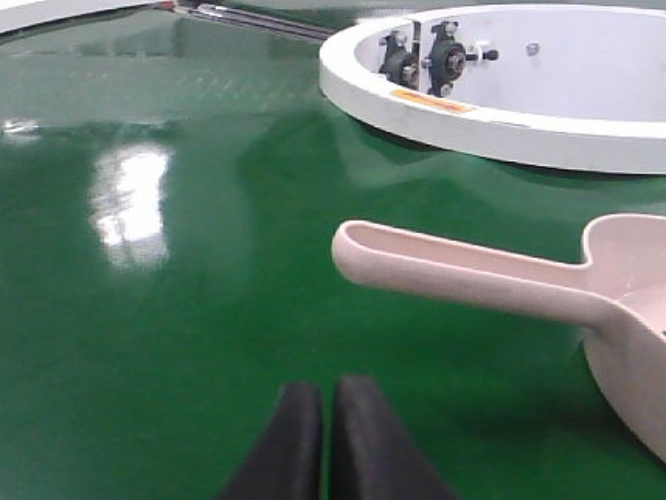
Are the camera and point 25,22 separated by more than 600 mm?
(A) No
(B) Yes
(B)
Are the camera and point 402,434 separated by more than 200 mm?
(A) No
(B) Yes
(A)
Are the camera and point 587,272 separated by more than 150 mm?
(A) No
(B) Yes
(B)
Are the camera and point 595,483 separated by more than 670 mm?
(A) Yes
(B) No
(B)
Are the camera and point 556,415 separated by more than 200 mm?
(A) No
(B) Yes
(B)
Are the camera and point 261,376 separated by more than 210 mm?
(A) Yes
(B) No
(A)
Give the depth of point 227,401 relative to the camera.
(A) 731 mm
(B) 366 mm
(B)
